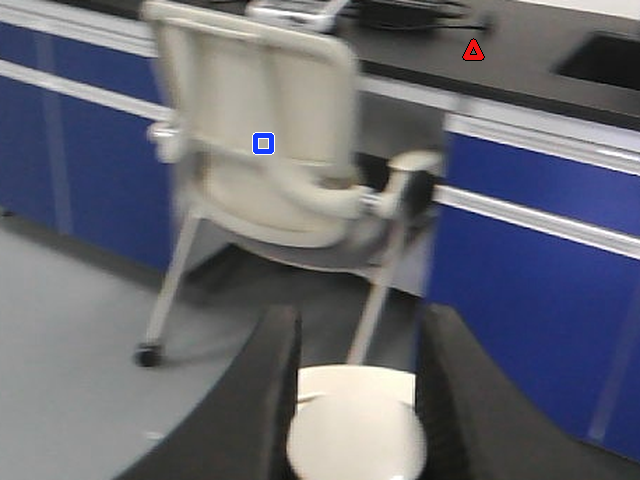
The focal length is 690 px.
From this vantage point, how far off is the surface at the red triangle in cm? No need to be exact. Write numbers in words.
One hundred thirty-four centimetres
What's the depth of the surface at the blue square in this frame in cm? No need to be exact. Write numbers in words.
One hundred nineteen centimetres
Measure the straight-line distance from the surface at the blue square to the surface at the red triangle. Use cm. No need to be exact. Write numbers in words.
Forty-eight centimetres
